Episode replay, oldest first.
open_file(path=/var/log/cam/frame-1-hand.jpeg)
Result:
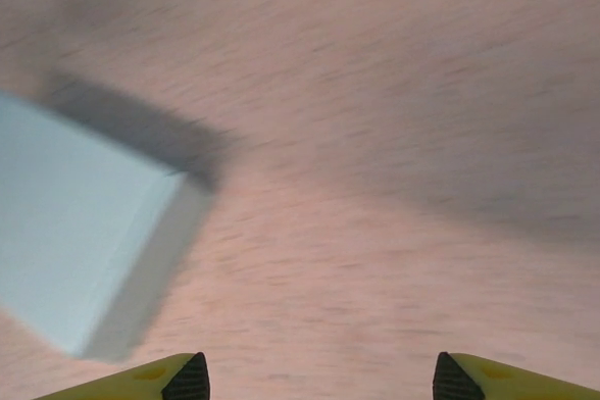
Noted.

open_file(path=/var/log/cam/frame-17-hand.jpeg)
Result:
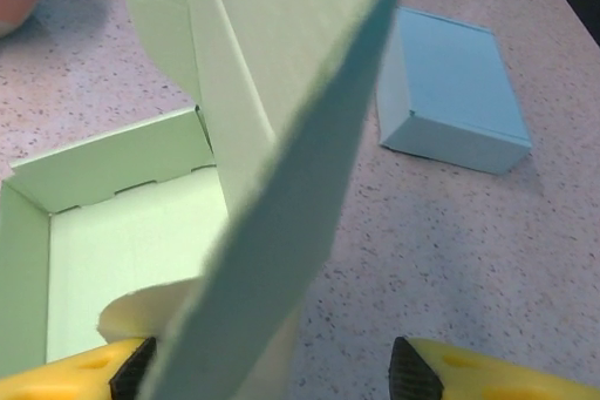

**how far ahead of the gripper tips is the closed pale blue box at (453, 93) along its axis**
11.7in

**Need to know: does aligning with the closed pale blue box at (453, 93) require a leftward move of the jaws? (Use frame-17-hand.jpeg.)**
no

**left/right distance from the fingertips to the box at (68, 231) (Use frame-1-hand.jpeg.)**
left: 5.0in

